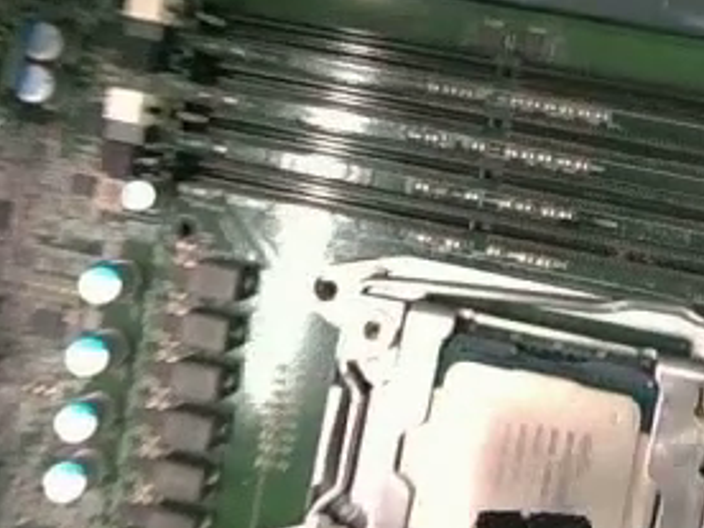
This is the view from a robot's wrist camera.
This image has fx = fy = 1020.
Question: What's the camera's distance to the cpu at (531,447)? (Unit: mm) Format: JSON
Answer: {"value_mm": 197}

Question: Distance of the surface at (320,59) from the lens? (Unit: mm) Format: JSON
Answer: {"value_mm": 208}

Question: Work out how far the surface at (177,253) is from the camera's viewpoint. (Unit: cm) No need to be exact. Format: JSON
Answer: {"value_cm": 22}

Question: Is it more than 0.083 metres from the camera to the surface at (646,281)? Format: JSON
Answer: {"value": true}

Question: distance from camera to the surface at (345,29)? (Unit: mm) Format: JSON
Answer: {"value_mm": 206}

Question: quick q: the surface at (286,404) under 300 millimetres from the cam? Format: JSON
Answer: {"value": true}

